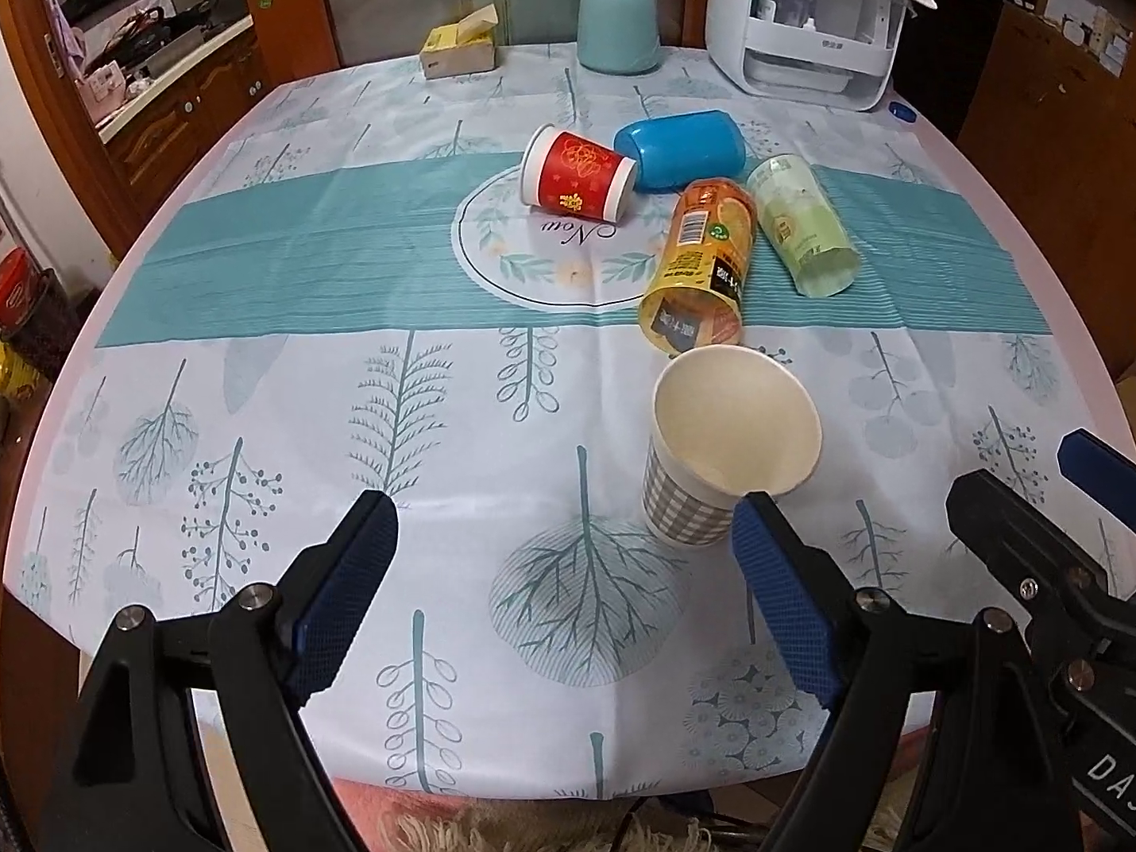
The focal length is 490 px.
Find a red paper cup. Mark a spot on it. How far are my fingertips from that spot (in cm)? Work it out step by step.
Where the fingertips would meet: at (557, 496), depth ≈ 13.1 cm
Red paper cup: at (576, 180), depth ≈ 34.4 cm
Ahead = object depth − fingertip depth = 34.4 − 13.1 = 21.3 cm
Right of the fingertips ≈ 1.4 cm
Down from the fingertips ≈ -17.5 cm
Straight-line distance = √(ahead² + right² + down²) = √(21.3² + 1.4² + (-17.5)²) = 27.6 cm
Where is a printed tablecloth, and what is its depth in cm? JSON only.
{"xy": [404, 402], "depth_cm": 29.2}
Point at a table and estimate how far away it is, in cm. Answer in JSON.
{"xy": [188, 275], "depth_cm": 38.0}
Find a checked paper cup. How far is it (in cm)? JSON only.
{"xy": [724, 450], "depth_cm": 19.6}
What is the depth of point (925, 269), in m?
0.356
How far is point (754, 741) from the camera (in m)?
0.174
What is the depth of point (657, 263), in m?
0.359
